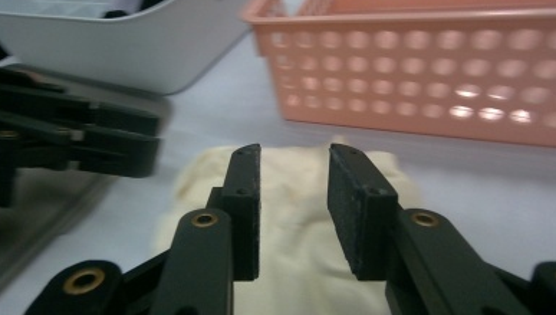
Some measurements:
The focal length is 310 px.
Q: which of point x=352, y=235 and point x=65, y=174 does the camera see from farther away
A: point x=65, y=174
Q: When you look at this picture and think about how far things are from the camera, which would you say is nearer, point x=200, y=229 or point x=198, y=124?
A: point x=200, y=229
Q: ok so point x=125, y=32 and point x=216, y=65, which one is further away from the camera in this shot
A: point x=216, y=65
Q: Range to point x=198, y=48 (cm)? Spell it out.
A: twenty-nine centimetres
